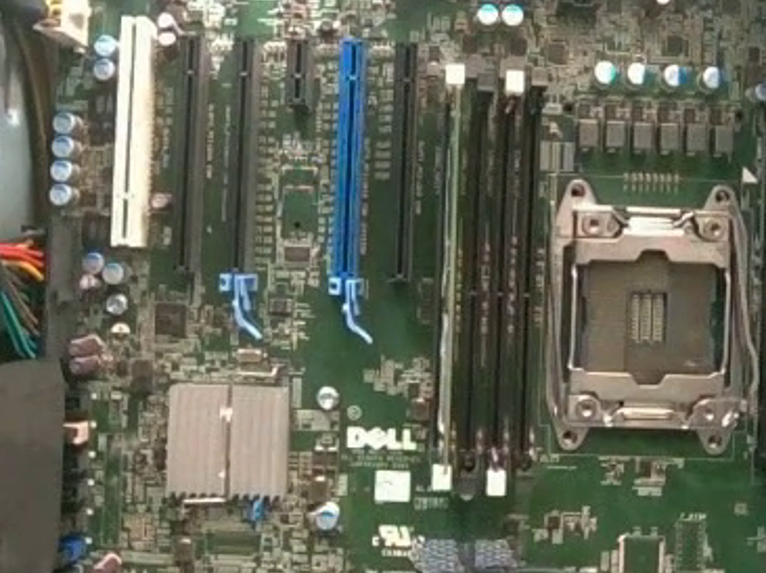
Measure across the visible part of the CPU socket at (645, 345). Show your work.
Real size ≈ 8.5 cm
Opposite edges: (643, 430), (649, 208)
Size in the image = √((649 - 643)² + (430 - 208)²) = 222 px
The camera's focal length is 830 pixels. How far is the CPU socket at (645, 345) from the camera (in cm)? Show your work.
Depth = focal length × real size / size in the image = 830 × 8.5 / 222 = 31.8 cm
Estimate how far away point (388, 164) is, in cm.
32.3
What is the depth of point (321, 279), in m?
0.322
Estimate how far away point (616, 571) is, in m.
0.321
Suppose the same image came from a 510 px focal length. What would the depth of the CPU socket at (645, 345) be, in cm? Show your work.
Depth = focal length × real size / size in the image = 510 × 8.5 / 222 = 19.5 cm
